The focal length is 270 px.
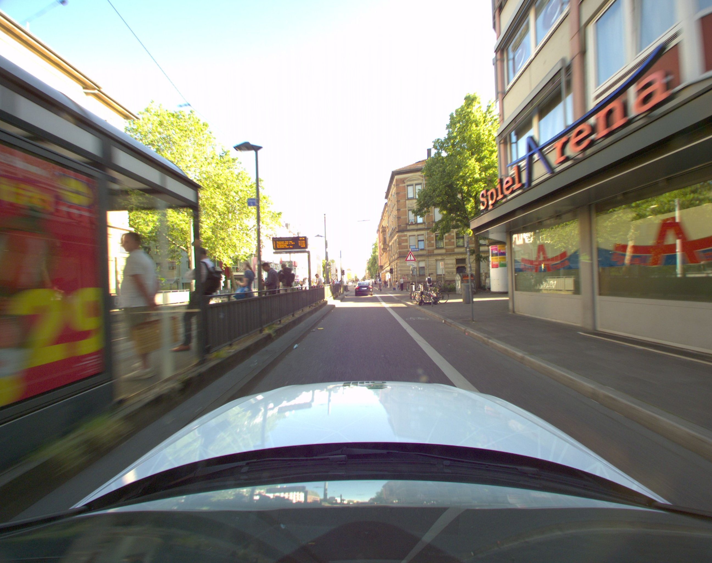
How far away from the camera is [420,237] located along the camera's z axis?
3814 centimetres

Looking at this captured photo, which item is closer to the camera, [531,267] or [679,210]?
[679,210]

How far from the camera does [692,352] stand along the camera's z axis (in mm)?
4305

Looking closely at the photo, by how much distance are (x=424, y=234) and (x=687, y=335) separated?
34.3 meters

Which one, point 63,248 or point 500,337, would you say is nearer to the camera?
point 63,248

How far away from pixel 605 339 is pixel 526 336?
53.0 inches

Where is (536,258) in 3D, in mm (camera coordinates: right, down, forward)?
(5522, -650, 8363)

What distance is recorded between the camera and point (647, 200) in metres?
6.06

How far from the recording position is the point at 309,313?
10.7 m

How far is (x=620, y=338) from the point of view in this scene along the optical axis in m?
5.33

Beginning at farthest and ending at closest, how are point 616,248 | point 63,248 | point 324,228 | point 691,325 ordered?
point 324,228, point 616,248, point 691,325, point 63,248

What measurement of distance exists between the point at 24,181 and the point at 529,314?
10593mm

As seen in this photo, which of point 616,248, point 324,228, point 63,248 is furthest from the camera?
point 324,228

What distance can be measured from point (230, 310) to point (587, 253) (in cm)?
797

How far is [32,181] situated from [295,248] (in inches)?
427

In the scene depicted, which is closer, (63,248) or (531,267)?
(63,248)

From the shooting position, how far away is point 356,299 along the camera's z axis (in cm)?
2269

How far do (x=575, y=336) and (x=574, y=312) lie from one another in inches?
58.8

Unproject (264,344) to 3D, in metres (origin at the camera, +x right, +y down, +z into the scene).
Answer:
(-2.10, 1.39, 5.77)

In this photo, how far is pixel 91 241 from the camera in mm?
2301

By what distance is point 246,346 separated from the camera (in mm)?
4933

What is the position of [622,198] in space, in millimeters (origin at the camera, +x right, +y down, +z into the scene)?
(5843, -1795, 5960)

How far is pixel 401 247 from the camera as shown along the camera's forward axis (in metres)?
38.8
